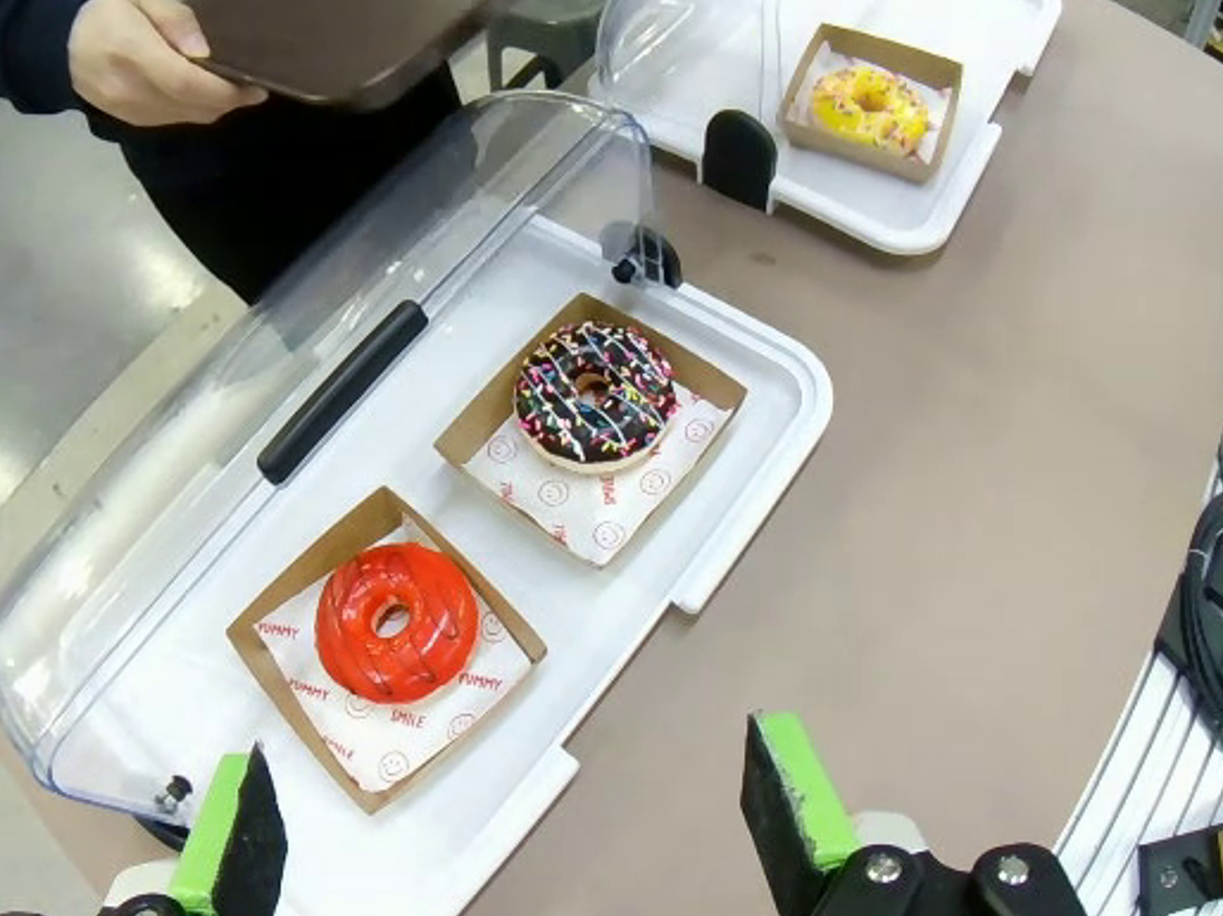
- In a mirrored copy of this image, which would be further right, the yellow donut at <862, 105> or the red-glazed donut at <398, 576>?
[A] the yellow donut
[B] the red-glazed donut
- B
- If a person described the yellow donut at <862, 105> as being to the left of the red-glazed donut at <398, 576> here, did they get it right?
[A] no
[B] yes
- A
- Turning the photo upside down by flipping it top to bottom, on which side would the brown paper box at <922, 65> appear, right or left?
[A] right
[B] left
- A
